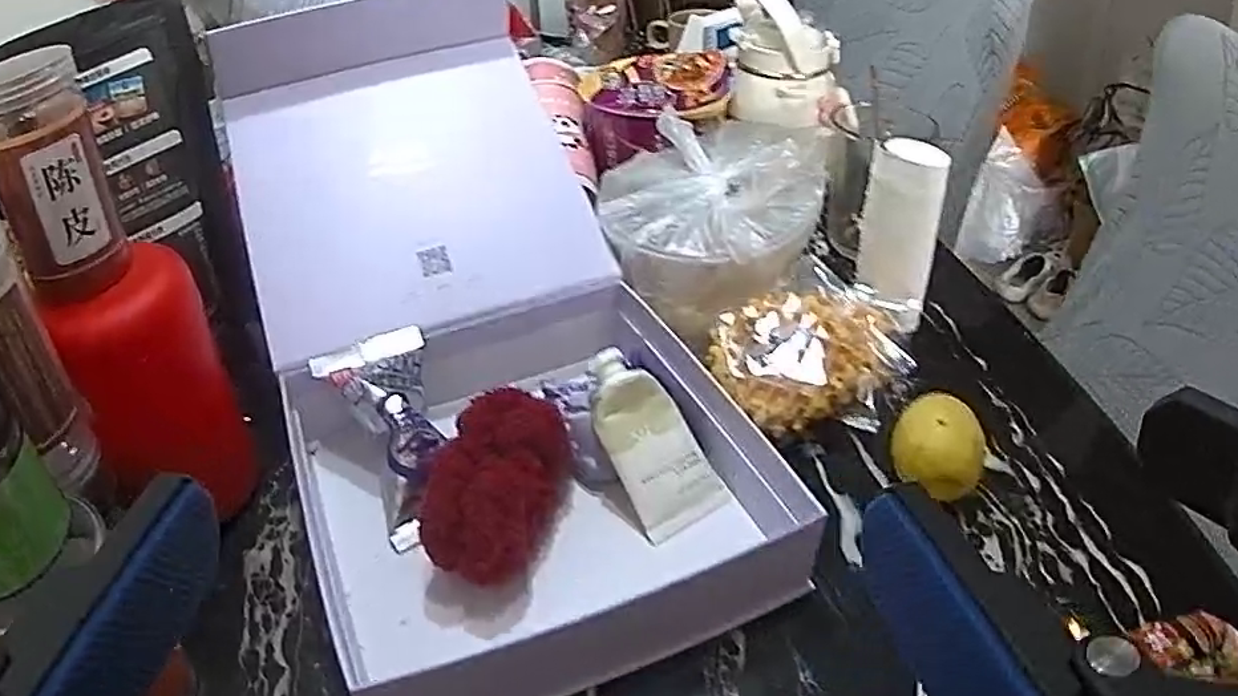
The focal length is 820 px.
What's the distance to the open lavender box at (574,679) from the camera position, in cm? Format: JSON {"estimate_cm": 32.6}
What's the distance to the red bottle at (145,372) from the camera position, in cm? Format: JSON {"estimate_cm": 36.9}
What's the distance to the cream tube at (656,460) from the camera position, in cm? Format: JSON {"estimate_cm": 41.3}
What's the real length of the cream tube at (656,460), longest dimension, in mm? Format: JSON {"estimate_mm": 101}
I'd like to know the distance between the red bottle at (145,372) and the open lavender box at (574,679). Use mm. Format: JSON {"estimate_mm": 250}
